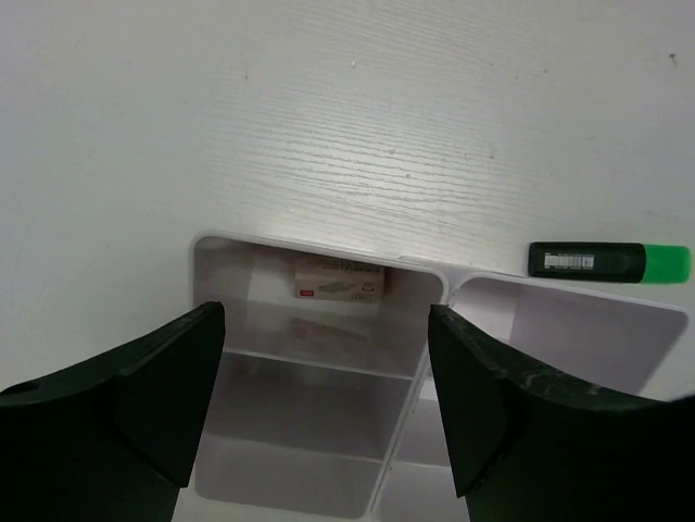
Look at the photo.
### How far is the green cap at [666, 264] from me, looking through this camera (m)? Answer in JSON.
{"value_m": 0.281}

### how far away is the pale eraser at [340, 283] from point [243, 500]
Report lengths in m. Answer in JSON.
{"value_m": 0.134}

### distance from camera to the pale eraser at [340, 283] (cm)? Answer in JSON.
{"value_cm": 27.2}

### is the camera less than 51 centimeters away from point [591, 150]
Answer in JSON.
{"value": true}

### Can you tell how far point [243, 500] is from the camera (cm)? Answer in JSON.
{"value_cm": 22.8}

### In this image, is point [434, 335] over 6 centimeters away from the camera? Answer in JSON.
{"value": true}

